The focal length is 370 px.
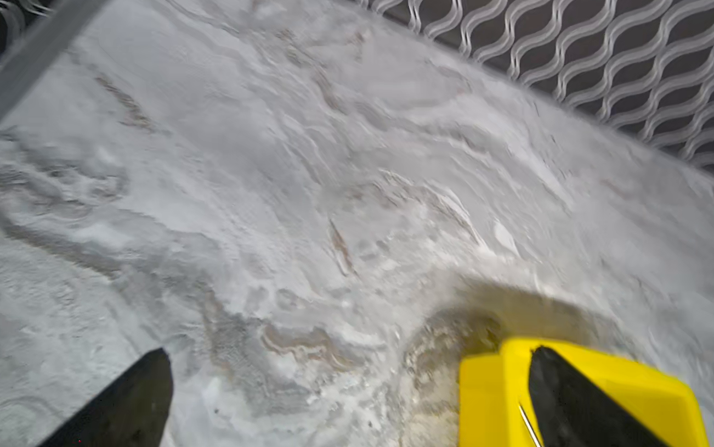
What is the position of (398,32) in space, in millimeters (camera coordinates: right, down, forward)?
(54, -235, 456)

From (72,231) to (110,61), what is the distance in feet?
0.50

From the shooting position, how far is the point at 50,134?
0.29 meters

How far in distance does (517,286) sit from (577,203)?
152 millimetres

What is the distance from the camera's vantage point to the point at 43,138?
0.29 meters

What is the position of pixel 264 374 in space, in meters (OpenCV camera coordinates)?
(-0.069, 0.102, 0.291)

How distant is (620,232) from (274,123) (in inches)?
17.10

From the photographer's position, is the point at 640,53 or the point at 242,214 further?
the point at 640,53

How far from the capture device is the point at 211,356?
283mm

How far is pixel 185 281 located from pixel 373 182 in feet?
0.61

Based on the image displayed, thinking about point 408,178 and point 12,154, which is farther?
point 408,178

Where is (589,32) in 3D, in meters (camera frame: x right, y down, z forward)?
(0.306, -0.234, 0.455)

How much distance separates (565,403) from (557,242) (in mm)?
383

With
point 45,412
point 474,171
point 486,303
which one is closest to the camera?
point 45,412

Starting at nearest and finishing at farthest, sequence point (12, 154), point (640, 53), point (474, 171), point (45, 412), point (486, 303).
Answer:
point (45, 412) → point (12, 154) → point (486, 303) → point (474, 171) → point (640, 53)

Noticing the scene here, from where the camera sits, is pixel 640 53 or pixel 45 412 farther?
pixel 640 53

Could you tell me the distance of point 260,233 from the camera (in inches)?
12.63

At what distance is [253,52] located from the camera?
0.38 m

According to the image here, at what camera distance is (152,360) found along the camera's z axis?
92 mm

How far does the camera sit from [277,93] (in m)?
0.37

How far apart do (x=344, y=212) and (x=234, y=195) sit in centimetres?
10.1

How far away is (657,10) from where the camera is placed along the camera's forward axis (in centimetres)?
41.7

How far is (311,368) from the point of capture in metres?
0.30
